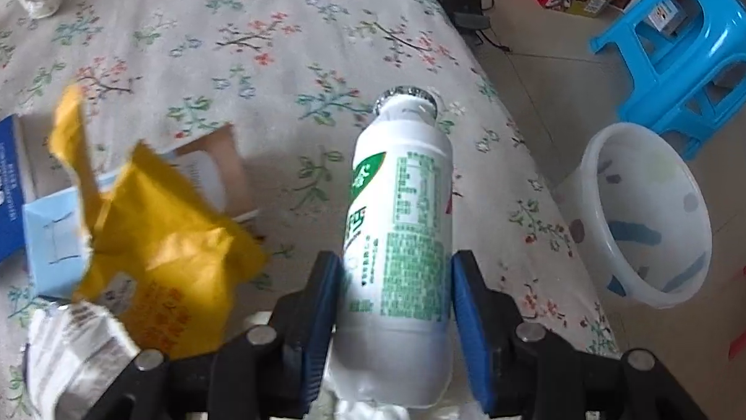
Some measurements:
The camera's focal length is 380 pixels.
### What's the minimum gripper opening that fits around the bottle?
32 mm

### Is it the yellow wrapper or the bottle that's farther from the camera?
the yellow wrapper

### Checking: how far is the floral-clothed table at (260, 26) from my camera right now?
249 mm

